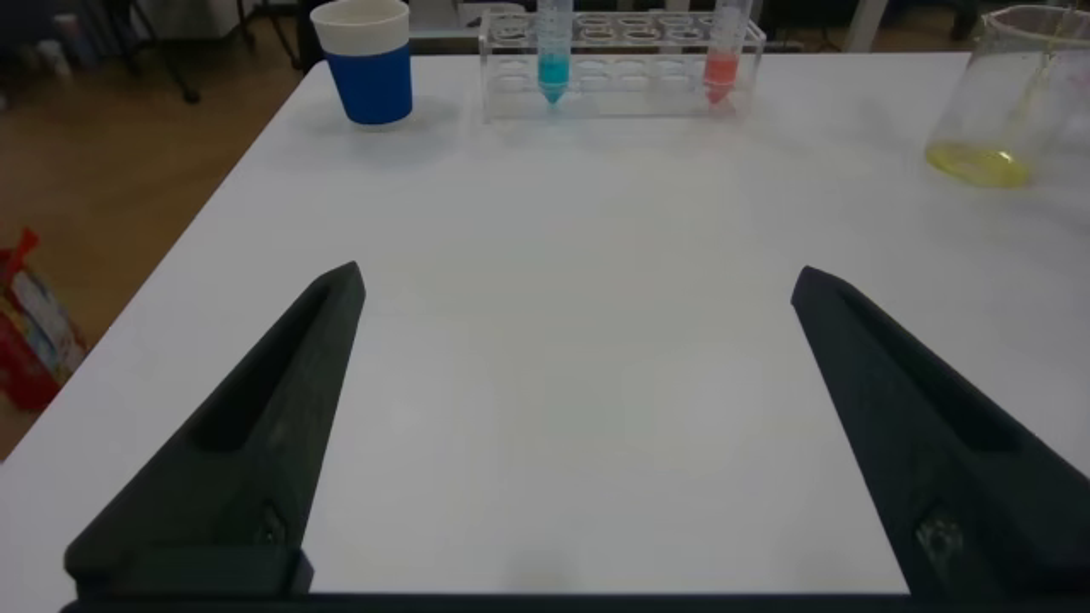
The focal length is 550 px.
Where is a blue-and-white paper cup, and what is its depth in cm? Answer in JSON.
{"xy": [361, 26], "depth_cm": 41.0}
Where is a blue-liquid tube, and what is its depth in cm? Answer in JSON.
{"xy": [550, 68], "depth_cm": 47.2}
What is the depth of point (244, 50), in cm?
269.7
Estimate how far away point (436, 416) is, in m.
0.267
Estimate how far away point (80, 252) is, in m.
1.542
